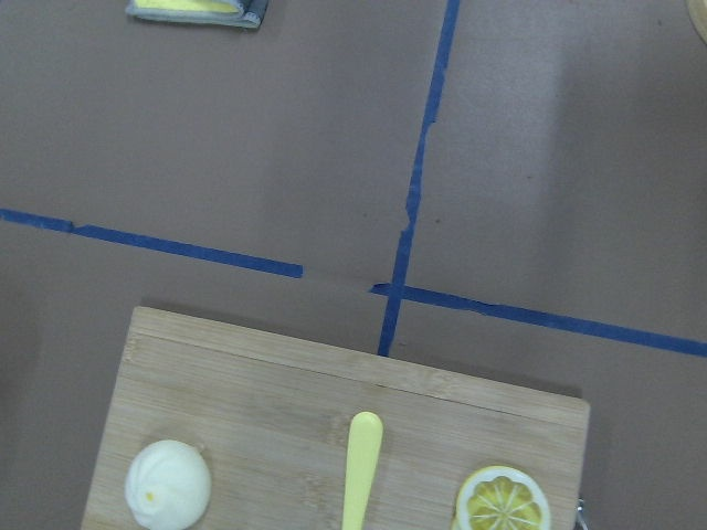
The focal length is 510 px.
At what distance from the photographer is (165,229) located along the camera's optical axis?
405 mm

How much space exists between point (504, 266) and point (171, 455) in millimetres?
265

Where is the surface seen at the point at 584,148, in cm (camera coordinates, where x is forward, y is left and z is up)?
(37.5, -16.9, 8.4)

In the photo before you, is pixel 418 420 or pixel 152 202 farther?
pixel 152 202

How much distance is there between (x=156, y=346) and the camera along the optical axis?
0.379m

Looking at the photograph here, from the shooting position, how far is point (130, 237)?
1.338 feet

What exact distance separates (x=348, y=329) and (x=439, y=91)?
0.642 ft

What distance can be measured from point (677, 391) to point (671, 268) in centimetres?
8.4

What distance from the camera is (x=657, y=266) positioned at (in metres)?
0.358

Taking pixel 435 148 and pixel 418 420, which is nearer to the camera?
pixel 418 420

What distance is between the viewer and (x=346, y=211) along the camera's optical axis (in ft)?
1.280

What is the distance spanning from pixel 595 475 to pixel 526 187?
206 millimetres

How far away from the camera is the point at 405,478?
34.3 centimetres

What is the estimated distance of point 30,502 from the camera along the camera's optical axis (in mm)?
387

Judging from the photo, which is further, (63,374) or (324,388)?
(63,374)

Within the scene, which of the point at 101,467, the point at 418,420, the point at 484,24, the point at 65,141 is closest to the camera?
the point at 418,420

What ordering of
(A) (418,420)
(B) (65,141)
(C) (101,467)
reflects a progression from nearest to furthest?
(A) (418,420) < (C) (101,467) < (B) (65,141)

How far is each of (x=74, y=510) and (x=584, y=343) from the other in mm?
394

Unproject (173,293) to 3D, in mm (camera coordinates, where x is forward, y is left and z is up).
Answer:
(397, 141, -23)

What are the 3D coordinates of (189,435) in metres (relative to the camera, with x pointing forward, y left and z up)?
(0.367, 0.119, -0.124)

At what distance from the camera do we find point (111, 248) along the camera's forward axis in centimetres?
40.8

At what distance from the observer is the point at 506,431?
341mm

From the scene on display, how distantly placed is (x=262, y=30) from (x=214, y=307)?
0.229 m
